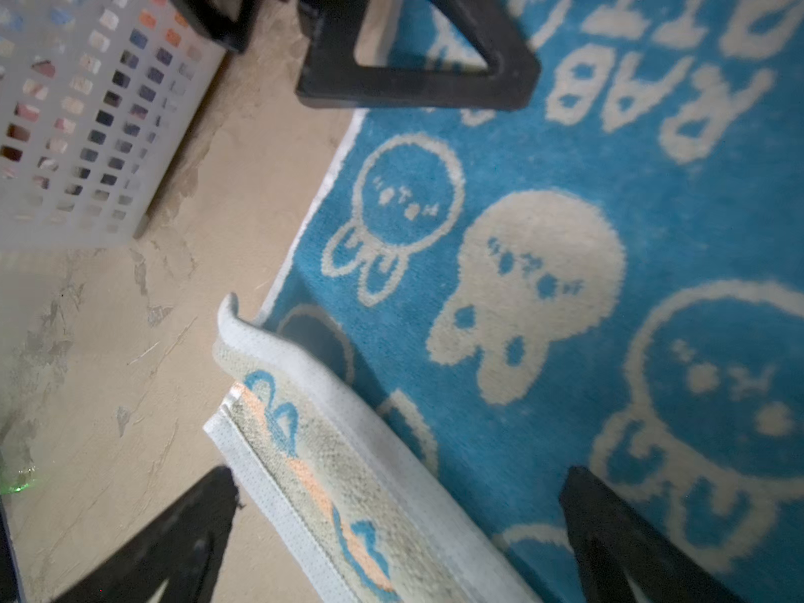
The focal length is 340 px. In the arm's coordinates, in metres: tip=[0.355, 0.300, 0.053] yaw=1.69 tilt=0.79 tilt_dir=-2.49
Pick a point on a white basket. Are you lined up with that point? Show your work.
White basket: pixel (64, 89)
Going straight down, the gripper lands at: (434, 464)
Offset right in the picture: about -0.158 m
Offset up in the picture: about 0.154 m
Picture right, in the arm's axes = (cos(yaw), sin(yaw)) = (cos(1.69), sin(1.69)) = (-0.119, 0.993)
Picture up, in the arm's axes = (-sin(yaw), cos(yaw)) = (-0.993, -0.119)
Move = offset right * picture right + offset up * picture up = -0.158 * (-0.119, 0.993) + 0.154 * (-0.993, -0.119) = (-0.134, -0.175) m
Target = tip + move = (0.355, 0.300) + (-0.134, -0.175) = (0.221, 0.125) m
Distance to move = sqrt((-0.134)^2 + (-0.175)^2) = 0.220 m
Lined up (within 0.02 m)? 0.220 >= 0.02, so no
